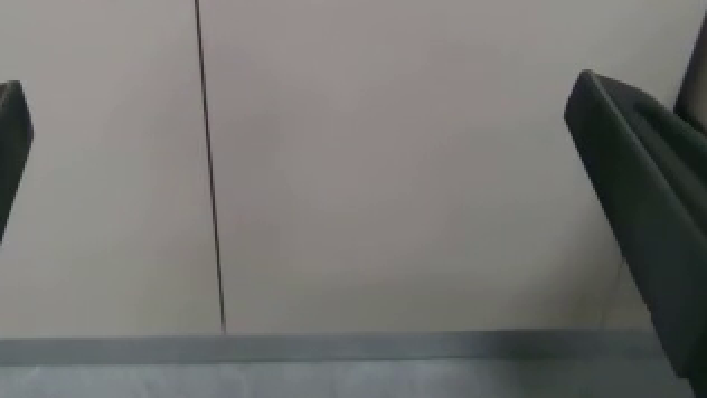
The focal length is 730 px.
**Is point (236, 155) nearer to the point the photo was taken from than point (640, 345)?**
Yes

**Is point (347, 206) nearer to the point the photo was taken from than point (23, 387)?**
Yes

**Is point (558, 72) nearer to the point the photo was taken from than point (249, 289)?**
Yes

